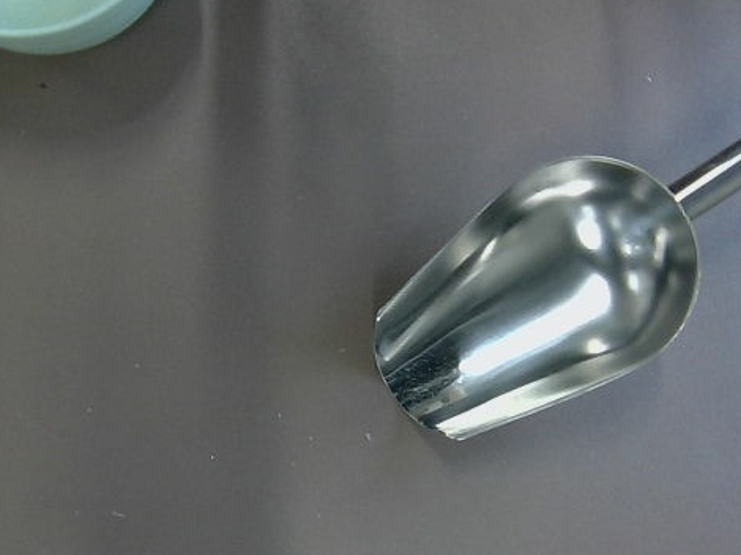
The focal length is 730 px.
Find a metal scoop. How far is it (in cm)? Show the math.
Location: (566, 284)
Edges: (586, 158), (674, 334)
Apparent size = sqrt((674 - 586)^2 + (334 - 158)^2) = 197 px
Physical size: about 8.5 cm
Distance from the camera = focal length * physical size / apparent size = 730 * 8.5 / 197 = 31.5 cm
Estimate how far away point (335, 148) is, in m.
0.360
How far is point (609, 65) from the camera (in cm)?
36.5
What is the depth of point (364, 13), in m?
0.365
